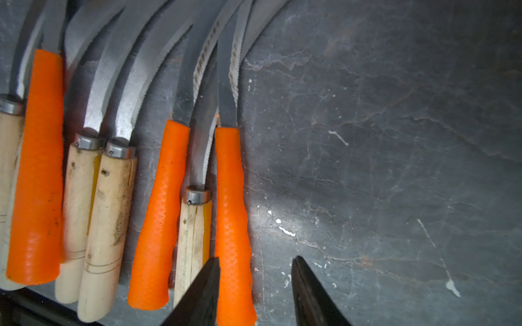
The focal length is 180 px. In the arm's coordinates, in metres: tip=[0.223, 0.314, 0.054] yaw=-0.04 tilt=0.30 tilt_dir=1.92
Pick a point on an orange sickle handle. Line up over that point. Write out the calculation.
Orange sickle handle: at (40, 130)
Where the gripper would land: (264, 222)
Error right in the picture ≈ -0.143 m
Error up in the picture ≈ 0.063 m
Picture right, in the arm's axes = (cos(yaw), sin(yaw)) = (cos(-0.04), sin(-0.04)) = (0.999, -0.040)
Picture up, in the arm's axes = (-sin(yaw), cos(yaw)) = (0.040, 0.999)
Move = error right * picture right + error up * picture up = -0.143 * (0.999, -0.040) + 0.063 * (0.040, 0.999) = (-0.140, 0.069) m
Goal = tip + move = (0.223, 0.314) + (-0.140, 0.069) = (0.083, 0.383) m
Distance to move = sqrt((-0.140)^2 + 0.069^2) = 0.156 m
Lined up to begin with (within 0.02 m)? 0.156 >= 0.02, so no
